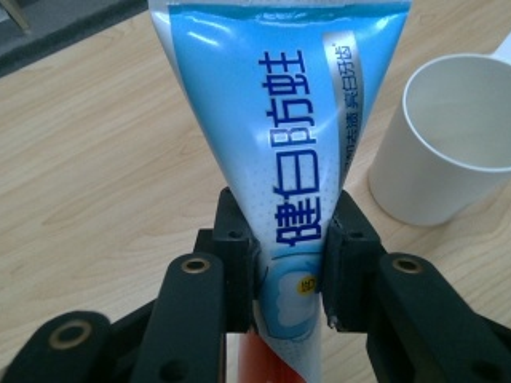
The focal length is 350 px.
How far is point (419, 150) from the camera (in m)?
0.180
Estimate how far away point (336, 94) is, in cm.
8.1
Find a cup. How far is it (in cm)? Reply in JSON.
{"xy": [465, 136], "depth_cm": 23.6}
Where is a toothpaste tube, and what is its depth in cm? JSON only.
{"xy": [283, 120], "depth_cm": 8.0}
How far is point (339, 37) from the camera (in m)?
0.081
